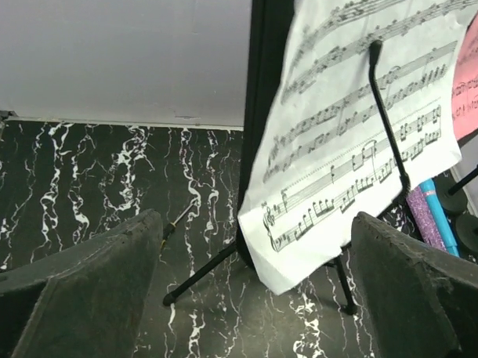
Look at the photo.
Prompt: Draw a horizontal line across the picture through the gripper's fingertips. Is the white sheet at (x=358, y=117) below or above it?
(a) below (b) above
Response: b

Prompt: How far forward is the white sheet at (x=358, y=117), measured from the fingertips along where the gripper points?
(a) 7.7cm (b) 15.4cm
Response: a

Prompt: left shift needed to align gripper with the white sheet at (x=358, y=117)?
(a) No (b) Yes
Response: a

